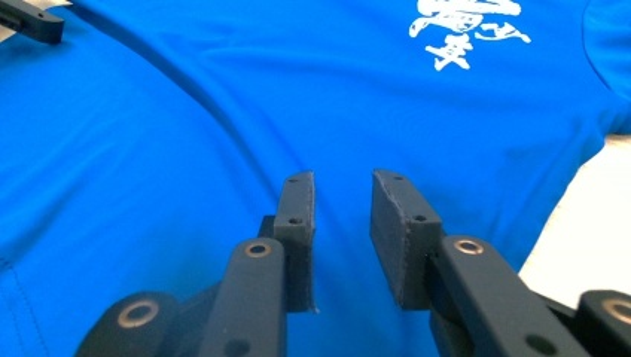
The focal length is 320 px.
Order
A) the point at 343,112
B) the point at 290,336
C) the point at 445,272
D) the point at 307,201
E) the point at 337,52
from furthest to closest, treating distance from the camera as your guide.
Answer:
the point at 337,52 > the point at 343,112 > the point at 290,336 > the point at 307,201 > the point at 445,272

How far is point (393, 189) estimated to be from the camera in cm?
8.8

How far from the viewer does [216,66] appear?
197mm

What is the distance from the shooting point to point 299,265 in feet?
0.251

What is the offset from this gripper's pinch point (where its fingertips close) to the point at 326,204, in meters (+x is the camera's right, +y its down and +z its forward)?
(-0.004, 0.005, 0.033)

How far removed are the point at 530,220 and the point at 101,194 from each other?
19.7 cm

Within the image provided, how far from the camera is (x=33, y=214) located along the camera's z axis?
0.511ft

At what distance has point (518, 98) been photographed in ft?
0.540

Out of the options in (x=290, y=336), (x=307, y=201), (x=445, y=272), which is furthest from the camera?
(x=290, y=336)

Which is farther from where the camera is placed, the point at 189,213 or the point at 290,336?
the point at 189,213

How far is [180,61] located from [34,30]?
0.345ft

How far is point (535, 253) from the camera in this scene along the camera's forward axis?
0.130 meters

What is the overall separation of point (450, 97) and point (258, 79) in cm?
10.7

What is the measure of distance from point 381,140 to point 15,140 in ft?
0.672

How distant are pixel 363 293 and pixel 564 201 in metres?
0.097

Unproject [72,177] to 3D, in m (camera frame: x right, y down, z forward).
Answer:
(-0.125, 0.000, 0.165)

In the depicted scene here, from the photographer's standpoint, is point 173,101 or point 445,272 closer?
point 445,272

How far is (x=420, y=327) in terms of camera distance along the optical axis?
0.116 m

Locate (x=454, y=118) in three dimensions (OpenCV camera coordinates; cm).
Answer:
(7.1, -3.0, 16.3)

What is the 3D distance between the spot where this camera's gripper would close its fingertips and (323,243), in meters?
0.032

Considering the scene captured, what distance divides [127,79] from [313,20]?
0.404ft

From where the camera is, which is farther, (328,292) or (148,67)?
(148,67)

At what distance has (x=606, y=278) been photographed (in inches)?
4.82

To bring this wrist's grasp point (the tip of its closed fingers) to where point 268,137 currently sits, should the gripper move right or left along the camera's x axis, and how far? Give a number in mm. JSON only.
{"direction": "left", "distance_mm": 33}

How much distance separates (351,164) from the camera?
0.155 metres

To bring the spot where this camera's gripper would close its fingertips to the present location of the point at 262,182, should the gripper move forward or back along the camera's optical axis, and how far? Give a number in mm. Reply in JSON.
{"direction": "forward", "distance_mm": 41}

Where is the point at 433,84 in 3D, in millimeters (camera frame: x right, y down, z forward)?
(64, -51, 174)
